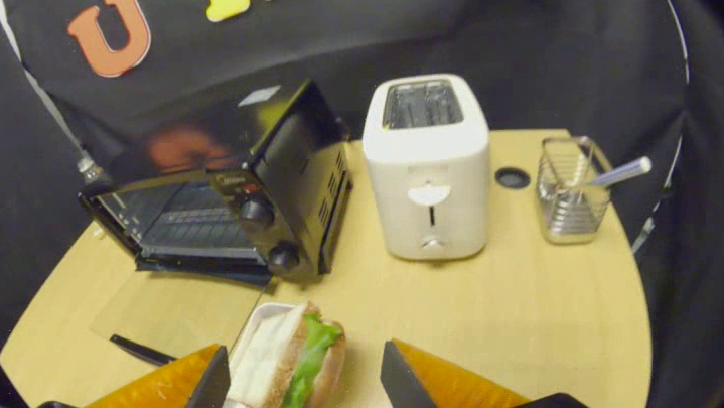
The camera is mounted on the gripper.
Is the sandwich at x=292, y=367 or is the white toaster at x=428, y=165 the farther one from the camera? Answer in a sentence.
In this photo, of the sandwich at x=292, y=367 and the white toaster at x=428, y=165, the more distant one is the white toaster.
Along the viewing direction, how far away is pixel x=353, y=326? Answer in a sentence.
The distance between the lens and pixel x=353, y=326 is 12.8 inches.
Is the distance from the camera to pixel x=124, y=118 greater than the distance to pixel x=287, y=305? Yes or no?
yes
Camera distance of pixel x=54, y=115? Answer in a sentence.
The scene depth at pixel x=54, y=115 is 29.8 inches.
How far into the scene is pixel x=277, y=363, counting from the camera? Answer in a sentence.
Measured from the camera, pixel x=277, y=363 is 7.4 inches away.
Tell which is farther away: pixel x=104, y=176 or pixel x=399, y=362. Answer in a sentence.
Given pixel x=104, y=176 and pixel x=399, y=362, the farther one from the lens is pixel x=104, y=176.
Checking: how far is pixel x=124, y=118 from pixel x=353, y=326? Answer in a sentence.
The Euclidean distance from pixel x=124, y=118 to pixel x=353, y=326 measures 37.8 inches.
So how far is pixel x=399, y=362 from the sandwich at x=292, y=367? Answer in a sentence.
Measured in 3D, the distance from pixel x=399, y=362 to the sandwich at x=292, y=367 is 4.2 inches.
